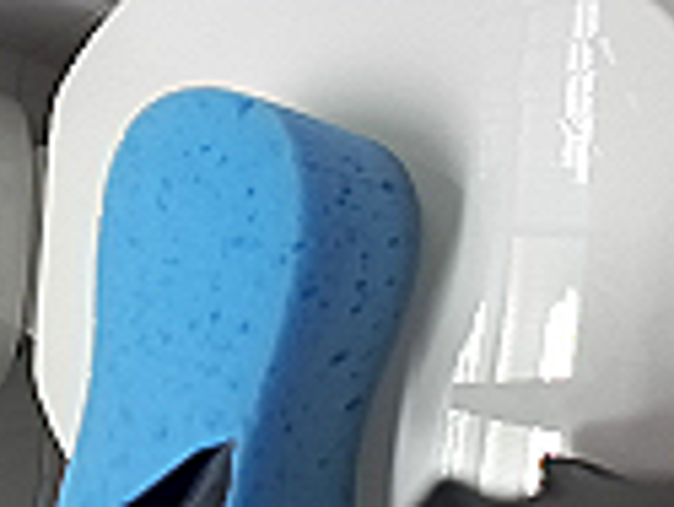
- What's the depth of the white lid seen at (617,245) in this frame? Answer in mm.
- 132 mm
- What's the depth of the spot at pixel (18,455) in this frame? Answer in mm.
- 610 mm
- What's the depth of the spot at pixel (72,256) in this frame? Answer in mm.
- 372 mm
